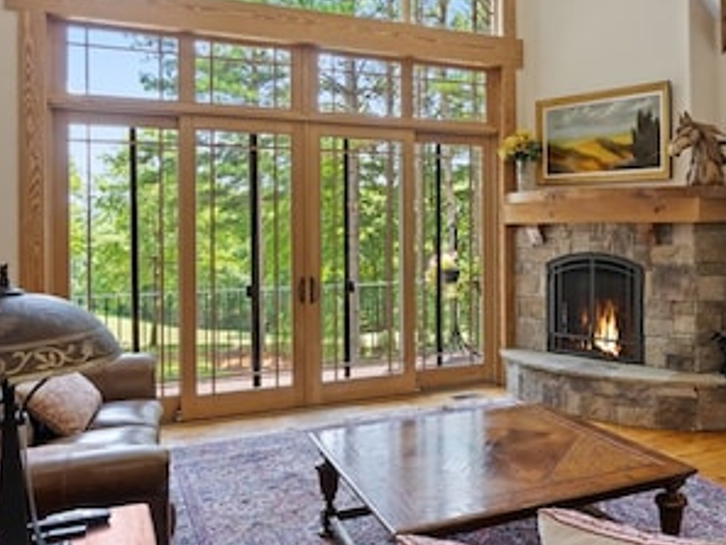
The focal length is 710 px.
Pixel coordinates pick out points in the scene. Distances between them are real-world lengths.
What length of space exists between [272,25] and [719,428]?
4295 mm

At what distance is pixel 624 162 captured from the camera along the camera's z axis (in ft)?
17.0

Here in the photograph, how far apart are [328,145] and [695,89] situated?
281 cm

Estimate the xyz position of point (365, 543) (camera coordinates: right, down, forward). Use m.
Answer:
(0.04, 1.20, 3.27)

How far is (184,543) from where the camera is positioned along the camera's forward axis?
11.3 ft

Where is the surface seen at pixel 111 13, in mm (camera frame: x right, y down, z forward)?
(-1627, -1754, 5205)

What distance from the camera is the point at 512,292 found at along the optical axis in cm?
607

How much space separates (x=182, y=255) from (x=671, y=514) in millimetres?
3829

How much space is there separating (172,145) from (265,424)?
6.84 ft

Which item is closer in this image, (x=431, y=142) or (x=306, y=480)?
(x=306, y=480)

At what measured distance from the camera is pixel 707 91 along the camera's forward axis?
15.7 feet

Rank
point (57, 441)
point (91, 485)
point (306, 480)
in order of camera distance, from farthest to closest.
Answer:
point (306, 480), point (57, 441), point (91, 485)

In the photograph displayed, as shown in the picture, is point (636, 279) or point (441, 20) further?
point (441, 20)

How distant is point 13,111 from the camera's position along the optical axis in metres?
5.12

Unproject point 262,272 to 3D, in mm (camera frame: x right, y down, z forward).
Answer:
(-693, -9, 5599)

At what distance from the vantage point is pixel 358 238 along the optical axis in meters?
5.78

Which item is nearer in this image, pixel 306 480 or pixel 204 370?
pixel 306 480

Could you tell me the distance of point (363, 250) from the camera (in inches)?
228

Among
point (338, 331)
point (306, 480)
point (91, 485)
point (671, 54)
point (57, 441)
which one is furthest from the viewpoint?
point (338, 331)

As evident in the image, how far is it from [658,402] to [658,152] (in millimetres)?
1821

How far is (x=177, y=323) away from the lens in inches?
217

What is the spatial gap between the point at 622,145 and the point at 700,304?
1.38 m

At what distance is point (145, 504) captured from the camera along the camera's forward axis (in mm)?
2519
